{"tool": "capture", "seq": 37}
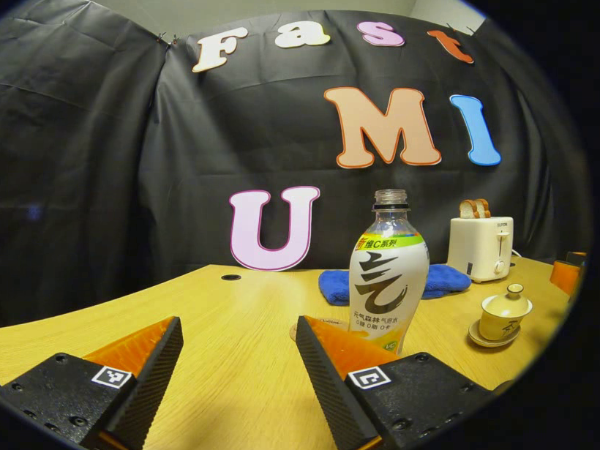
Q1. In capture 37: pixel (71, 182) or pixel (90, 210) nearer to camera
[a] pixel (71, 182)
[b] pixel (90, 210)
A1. [a]

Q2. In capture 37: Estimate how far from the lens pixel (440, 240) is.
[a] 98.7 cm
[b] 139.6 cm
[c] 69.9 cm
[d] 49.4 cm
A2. [c]

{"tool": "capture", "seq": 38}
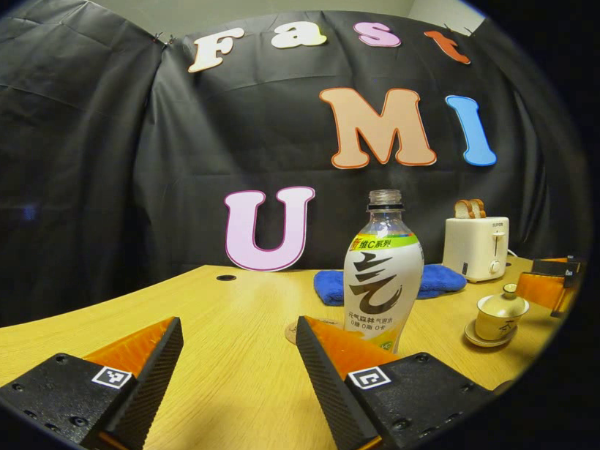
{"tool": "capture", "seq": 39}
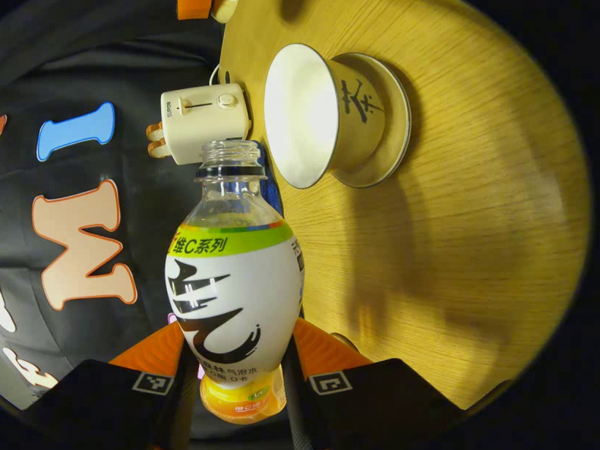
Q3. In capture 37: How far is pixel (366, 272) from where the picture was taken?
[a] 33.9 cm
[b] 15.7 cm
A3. [b]

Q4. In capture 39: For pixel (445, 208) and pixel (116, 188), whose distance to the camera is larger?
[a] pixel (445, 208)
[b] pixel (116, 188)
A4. [b]

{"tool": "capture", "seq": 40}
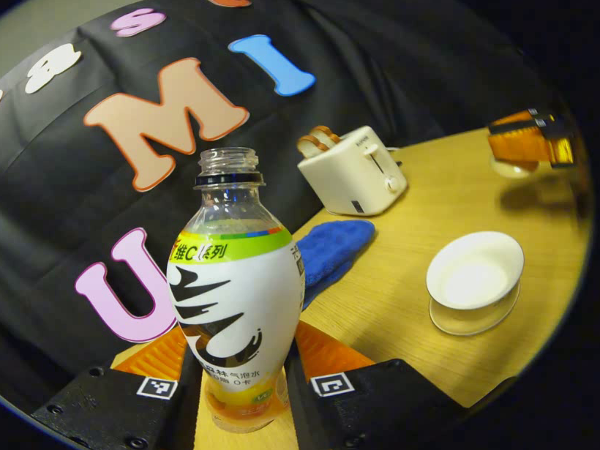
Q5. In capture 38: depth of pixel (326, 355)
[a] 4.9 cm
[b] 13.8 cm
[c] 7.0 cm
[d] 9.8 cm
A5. [d]

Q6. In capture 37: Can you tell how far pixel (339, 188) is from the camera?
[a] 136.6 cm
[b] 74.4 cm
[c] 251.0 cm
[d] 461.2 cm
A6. [b]

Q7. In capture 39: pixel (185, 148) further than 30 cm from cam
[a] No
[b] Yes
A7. [b]

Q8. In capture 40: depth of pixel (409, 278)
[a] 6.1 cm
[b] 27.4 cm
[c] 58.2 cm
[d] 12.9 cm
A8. [b]

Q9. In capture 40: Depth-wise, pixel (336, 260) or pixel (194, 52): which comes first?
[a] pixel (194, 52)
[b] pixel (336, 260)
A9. [b]

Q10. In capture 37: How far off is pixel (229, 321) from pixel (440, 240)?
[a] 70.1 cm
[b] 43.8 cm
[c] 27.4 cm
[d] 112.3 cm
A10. [a]

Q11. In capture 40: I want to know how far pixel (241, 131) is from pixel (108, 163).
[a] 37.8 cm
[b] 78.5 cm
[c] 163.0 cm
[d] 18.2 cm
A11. [a]

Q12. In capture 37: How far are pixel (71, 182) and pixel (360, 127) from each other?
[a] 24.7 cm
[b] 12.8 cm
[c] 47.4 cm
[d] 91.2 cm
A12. [d]

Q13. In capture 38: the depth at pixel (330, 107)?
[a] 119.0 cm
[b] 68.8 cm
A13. [b]

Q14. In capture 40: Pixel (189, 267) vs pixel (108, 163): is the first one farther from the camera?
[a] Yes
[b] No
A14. [b]

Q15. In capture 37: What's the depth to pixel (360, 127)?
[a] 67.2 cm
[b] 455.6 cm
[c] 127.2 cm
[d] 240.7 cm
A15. [a]

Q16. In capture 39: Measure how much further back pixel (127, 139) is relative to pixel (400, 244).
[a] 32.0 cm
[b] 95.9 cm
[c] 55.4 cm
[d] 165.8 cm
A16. [a]

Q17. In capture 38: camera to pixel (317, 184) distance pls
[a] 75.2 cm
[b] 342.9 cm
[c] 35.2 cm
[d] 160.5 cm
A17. [a]

